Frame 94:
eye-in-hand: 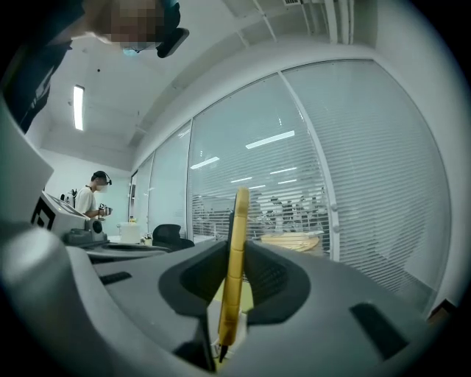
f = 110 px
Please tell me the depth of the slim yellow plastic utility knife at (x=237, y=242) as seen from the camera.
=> Looks like 10.4 centimetres.
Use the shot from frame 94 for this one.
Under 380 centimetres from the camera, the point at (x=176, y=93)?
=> yes
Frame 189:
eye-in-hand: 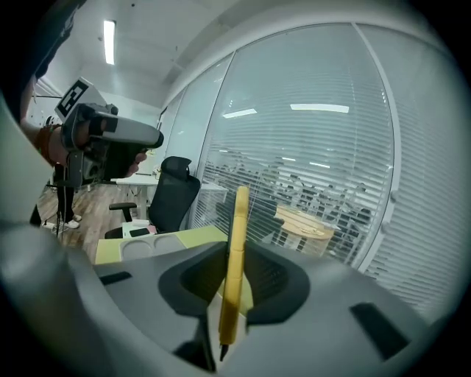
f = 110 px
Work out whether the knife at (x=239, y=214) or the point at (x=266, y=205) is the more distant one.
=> The point at (x=266, y=205), I'd say.
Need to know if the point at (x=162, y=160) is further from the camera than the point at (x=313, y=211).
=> yes
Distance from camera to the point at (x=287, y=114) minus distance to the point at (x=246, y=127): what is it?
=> About -15.1 centimetres.
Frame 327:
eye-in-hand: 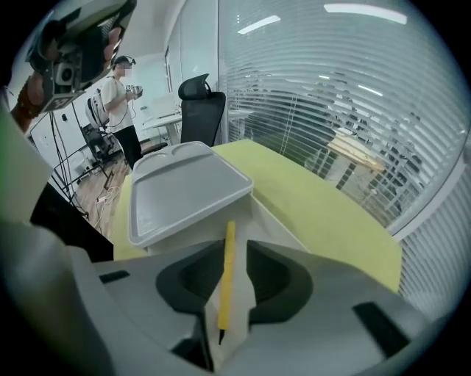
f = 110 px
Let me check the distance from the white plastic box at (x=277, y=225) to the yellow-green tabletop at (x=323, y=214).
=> Looks like 17.0 centimetres.
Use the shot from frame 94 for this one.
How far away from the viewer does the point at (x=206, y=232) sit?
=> Somewhere near 83.1 centimetres.
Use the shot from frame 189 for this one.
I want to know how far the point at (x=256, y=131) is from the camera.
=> 54.2 centimetres or so.
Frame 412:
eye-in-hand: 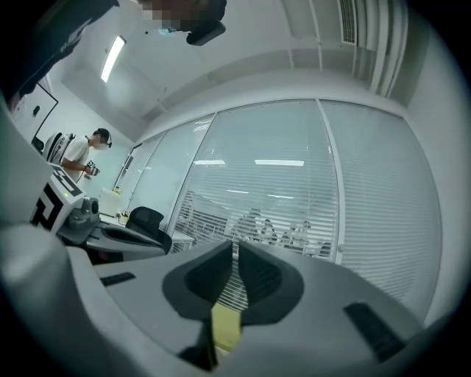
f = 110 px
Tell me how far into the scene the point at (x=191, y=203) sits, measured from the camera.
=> It's about 77.6 centimetres away.
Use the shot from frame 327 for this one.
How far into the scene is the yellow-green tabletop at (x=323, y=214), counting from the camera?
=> Its depth is about 21.8 centimetres.
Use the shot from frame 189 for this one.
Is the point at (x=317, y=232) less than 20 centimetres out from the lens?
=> no
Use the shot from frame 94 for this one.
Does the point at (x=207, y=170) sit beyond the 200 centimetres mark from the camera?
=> no
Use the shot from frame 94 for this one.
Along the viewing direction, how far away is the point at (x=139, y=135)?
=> Depth: 242.6 centimetres.
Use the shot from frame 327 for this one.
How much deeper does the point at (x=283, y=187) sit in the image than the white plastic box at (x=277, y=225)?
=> Estimated 13.8 centimetres.
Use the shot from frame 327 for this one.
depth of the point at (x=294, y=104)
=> Somewhere near 32.3 centimetres.
